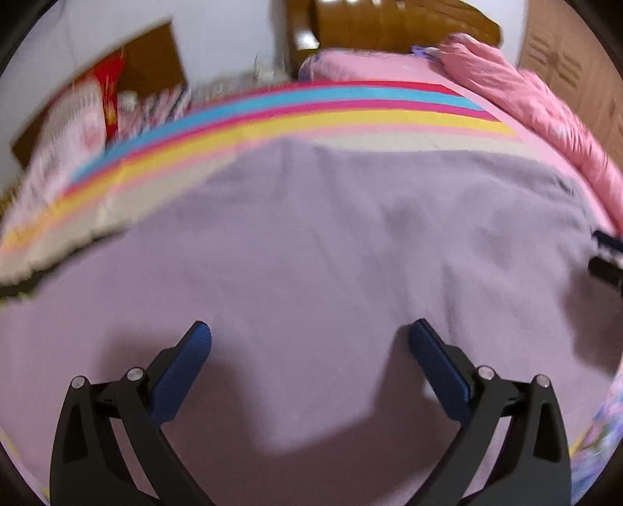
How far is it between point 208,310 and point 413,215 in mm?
141

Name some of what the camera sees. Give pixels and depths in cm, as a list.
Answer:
- pants (331,241): 14.2 cm

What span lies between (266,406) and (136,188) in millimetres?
228

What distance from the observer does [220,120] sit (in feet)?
0.81

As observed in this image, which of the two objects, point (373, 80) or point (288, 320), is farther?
point (373, 80)

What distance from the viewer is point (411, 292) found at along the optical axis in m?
0.12

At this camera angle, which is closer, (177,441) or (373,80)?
(177,441)

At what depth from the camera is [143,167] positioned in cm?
20.8

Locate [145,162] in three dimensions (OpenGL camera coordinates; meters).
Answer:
(-0.190, 0.108, -0.214)

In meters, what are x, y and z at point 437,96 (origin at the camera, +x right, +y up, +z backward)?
(0.216, 0.272, -0.300)

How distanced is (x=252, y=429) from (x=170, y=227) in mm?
139

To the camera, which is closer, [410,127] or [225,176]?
[225,176]

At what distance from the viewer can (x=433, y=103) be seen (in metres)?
0.28

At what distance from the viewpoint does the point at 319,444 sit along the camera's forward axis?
0.283 feet

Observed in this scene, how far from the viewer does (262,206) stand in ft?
0.51

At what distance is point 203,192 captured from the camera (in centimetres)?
16.2

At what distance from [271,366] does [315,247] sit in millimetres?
71

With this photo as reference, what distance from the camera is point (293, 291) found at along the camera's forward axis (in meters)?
0.13
